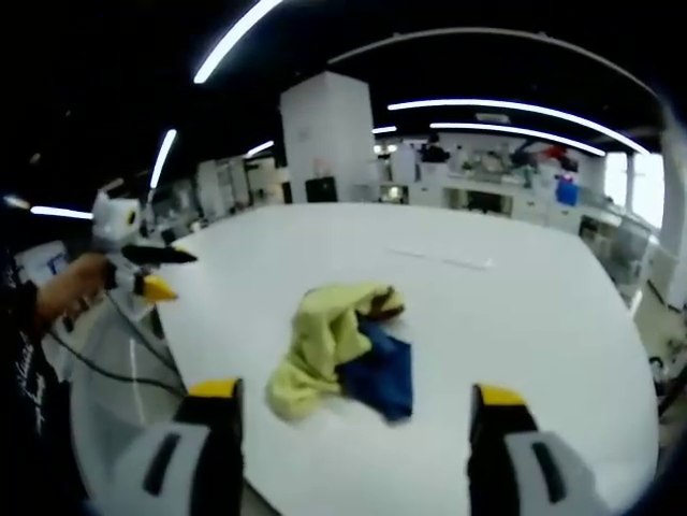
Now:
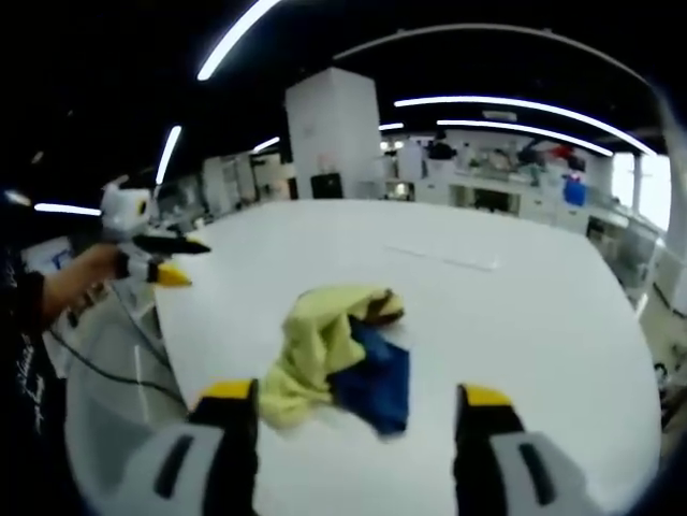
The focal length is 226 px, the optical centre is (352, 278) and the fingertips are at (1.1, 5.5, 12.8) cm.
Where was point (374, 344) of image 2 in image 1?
[378, 337]
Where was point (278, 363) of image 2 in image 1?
[287, 357]
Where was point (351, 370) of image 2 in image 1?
[358, 361]
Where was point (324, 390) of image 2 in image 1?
[333, 381]
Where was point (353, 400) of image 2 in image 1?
[361, 390]
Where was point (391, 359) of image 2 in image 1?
[395, 351]
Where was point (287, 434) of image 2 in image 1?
[297, 424]
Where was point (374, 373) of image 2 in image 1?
[378, 364]
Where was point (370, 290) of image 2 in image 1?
[374, 287]
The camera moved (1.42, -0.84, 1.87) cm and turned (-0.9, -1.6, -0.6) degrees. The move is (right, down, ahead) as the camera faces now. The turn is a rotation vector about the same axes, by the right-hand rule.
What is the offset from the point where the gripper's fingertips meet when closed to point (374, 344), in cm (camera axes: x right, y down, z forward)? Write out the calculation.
Match in image 1: (378, 337)
Lens distortion: small
With the camera's turn undone = (378, 337) rotated by (0.9, 1.6, 0.6) degrees = (384, 334)
Parallax in x = 384 - 374 = 10 px
Pixels from centre = 384 - 352 = 32 px
Depth = (focal length × move right - pixels from centre × move ahead) / parallax = (226 × 1.42 - 32 × 1.87) / 10 = (320.92 - 59.84) / 10 = 261.08 / 10 = 26.1 cm
Right of the camera ≈ 2.6 cm
Down from the camera ≈ 7.8 cm
Offset = (right, down, depth) - fingertips = (2.6, 7.8, 26.1) - (1.1, 5.5, 12.8) = (1.5, 2.3, 13.3) cm
Is that point where the fingertips would close? no
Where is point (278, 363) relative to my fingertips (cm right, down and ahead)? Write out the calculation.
Match in image 1: (287, 357)
Lens distortion: too large to triangulate
Depth ≈ 26.1 cm
Right of the camera ≈ -9.4 cm
Down from the camera ≈ 10.8 cm
Offset = (right, down, depth) - fingertips = (-9.4, 10.8, 26.1) - (1.1, 5.5, 12.8) = (-10.5, 5.3, 13.3) cm
Is that point where the fingertips would close? no
